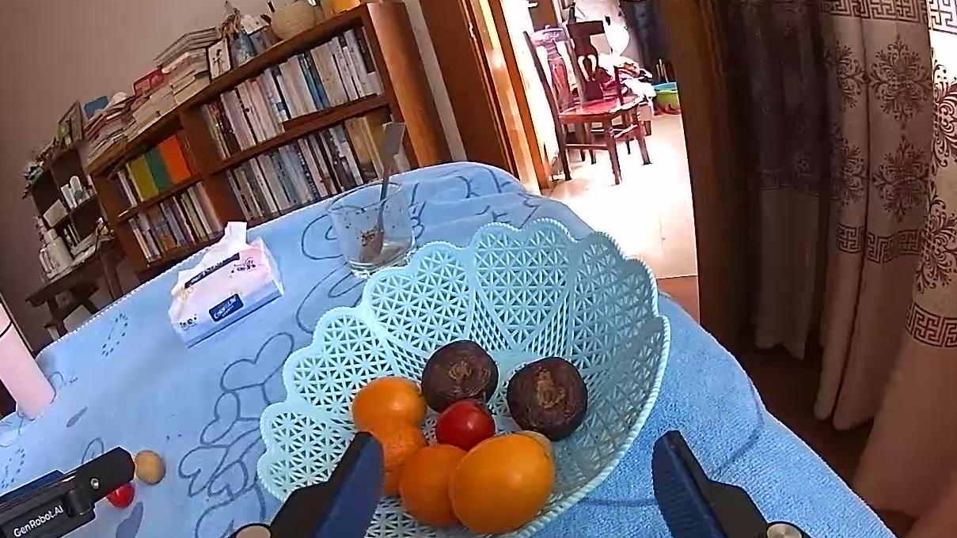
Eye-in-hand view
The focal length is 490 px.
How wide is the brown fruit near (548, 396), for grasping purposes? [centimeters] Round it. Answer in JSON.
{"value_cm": 4}
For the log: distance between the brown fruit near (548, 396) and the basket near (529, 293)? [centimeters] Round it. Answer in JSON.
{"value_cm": 9}
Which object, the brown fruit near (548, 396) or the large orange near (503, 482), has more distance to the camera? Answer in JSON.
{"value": "brown fruit"}
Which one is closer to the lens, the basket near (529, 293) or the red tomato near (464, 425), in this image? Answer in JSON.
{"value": "red tomato"}
